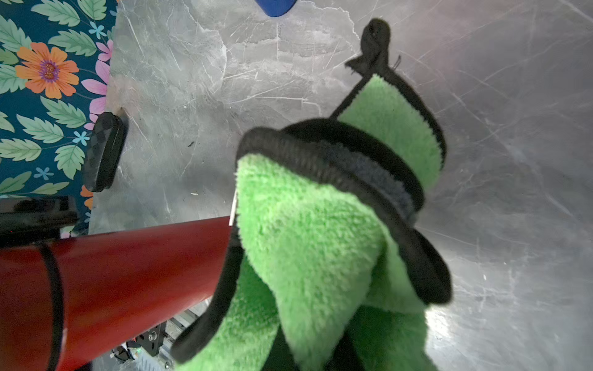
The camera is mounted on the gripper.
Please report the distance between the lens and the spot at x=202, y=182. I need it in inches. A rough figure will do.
13 inches

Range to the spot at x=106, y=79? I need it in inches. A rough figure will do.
22 inches

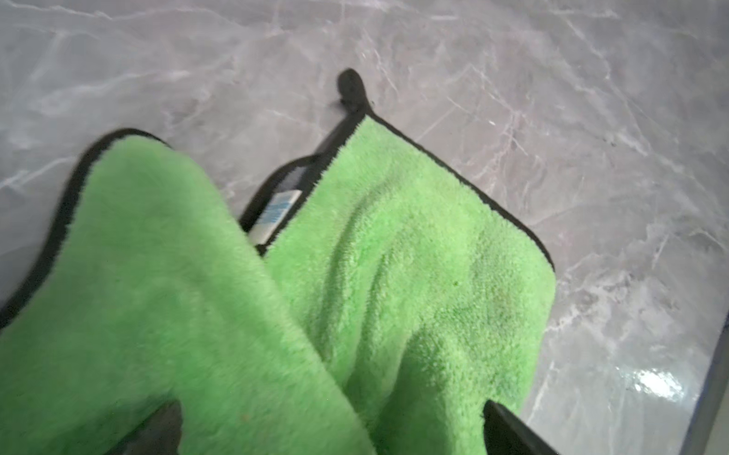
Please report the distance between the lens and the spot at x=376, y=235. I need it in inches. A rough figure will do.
6 inches

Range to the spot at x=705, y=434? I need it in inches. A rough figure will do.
7 inches

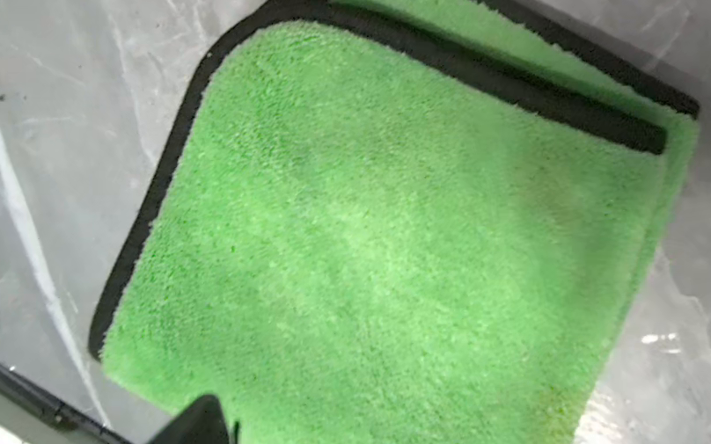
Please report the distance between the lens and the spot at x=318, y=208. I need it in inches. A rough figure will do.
8 inches

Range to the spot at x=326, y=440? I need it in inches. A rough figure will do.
8 inches

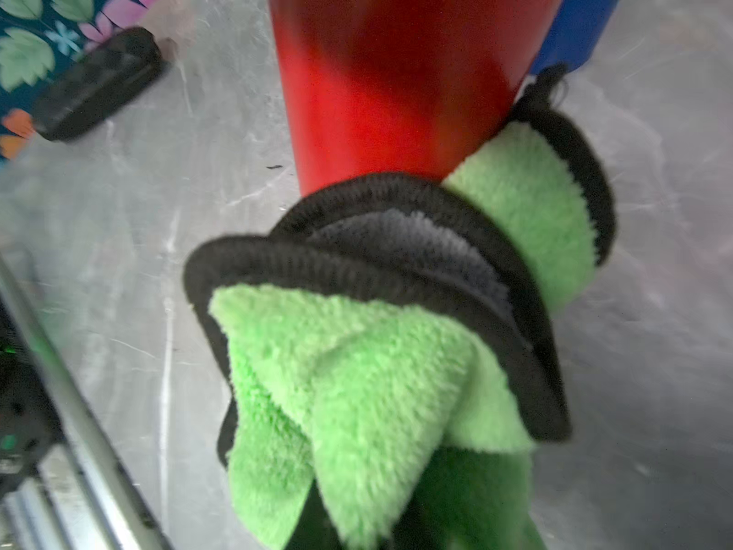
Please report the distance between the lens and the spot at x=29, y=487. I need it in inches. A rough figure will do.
10 inches

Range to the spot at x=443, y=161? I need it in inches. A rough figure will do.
3 inches

